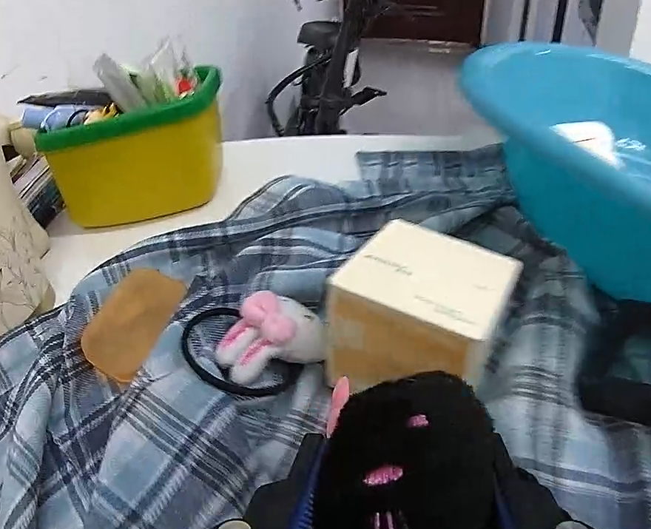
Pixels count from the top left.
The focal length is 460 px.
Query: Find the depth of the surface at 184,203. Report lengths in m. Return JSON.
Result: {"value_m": 0.32}
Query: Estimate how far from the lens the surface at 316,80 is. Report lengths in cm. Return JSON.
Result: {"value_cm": 114}
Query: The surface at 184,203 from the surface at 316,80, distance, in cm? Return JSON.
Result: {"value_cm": 94}
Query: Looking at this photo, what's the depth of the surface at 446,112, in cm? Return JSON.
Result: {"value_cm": 235}
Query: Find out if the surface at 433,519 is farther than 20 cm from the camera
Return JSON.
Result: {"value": false}
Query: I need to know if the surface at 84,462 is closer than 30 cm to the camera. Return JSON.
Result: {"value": true}
